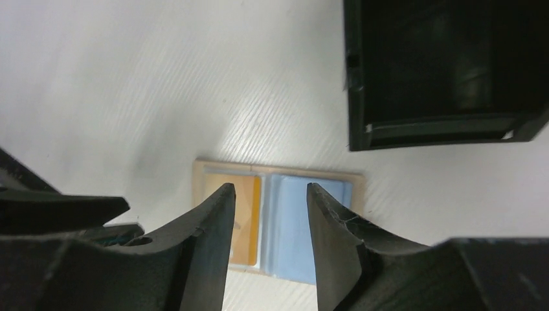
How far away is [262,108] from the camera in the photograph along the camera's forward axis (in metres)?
0.25

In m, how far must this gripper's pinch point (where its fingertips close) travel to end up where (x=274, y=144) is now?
0.11

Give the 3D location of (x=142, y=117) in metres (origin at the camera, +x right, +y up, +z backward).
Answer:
(-0.130, 0.039, -0.279)

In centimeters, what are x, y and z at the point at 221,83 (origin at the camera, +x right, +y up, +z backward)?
(-4.8, 6.7, -25.8)

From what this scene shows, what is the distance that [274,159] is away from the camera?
0.25 m

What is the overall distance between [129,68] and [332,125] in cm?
20.6

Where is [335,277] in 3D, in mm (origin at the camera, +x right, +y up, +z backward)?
(19, -36, -84)

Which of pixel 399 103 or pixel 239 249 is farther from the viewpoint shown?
pixel 239 249

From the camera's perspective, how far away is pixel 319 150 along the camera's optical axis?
0.24 metres

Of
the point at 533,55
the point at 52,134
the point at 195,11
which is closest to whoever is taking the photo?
the point at 533,55

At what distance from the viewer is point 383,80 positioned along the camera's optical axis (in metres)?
0.23

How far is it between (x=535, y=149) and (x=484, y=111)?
0.153 ft

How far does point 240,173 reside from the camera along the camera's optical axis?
260mm

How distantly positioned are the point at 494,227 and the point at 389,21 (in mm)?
184

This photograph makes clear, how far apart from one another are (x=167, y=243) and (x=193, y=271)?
0.034ft

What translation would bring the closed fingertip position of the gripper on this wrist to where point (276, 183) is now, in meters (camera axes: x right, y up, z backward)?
(0.005, -0.008, -0.102)

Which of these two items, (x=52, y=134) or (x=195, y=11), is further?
(x=52, y=134)

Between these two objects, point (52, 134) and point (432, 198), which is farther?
point (52, 134)

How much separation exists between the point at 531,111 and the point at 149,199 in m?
0.32

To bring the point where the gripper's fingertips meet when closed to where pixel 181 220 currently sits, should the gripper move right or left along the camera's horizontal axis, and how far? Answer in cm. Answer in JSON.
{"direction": "left", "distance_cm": 2.9}

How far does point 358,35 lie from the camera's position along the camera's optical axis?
157 mm

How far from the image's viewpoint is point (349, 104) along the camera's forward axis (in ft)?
0.56

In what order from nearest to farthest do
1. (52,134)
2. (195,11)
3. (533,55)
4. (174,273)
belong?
(174,273) → (533,55) → (195,11) → (52,134)

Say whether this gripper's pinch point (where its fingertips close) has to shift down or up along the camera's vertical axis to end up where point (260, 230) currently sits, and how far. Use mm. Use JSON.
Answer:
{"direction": "down", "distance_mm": 51}

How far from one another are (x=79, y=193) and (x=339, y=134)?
28.3 centimetres

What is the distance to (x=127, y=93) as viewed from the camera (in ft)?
0.92

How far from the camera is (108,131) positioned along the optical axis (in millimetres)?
289
